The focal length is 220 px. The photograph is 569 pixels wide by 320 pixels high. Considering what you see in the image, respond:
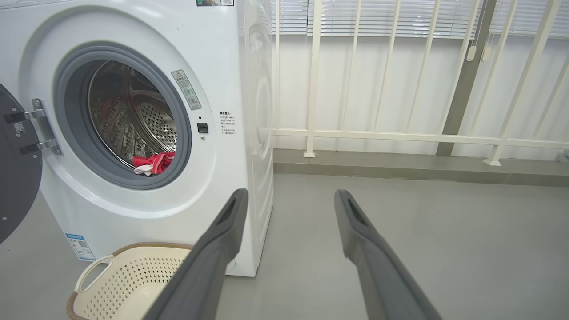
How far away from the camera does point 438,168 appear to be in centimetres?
117.8

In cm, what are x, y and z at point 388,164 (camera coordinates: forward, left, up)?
(121.6, -61.1, -3.6)

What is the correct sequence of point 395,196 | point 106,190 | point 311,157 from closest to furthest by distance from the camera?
point 106,190, point 395,196, point 311,157

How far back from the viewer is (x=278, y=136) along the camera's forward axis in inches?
53.53

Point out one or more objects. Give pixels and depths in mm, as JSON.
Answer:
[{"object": "white railing", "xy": [400, 135], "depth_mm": 1238}]

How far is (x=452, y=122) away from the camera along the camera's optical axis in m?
1.25

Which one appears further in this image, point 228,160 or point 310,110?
point 310,110

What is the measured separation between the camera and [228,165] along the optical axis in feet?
1.59

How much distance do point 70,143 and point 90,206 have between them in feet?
0.57

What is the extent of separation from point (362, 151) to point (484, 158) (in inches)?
28.85

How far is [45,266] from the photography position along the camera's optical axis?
2.216 feet

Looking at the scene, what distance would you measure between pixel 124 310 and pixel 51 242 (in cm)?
51.7

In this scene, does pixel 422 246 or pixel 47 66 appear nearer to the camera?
pixel 47 66

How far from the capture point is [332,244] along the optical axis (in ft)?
2.47

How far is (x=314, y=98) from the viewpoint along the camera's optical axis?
1.16 metres

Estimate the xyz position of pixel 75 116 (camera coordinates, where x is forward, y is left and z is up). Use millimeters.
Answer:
(521, 508, 105)

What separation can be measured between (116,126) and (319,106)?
0.97 metres

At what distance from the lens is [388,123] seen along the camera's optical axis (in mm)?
1276
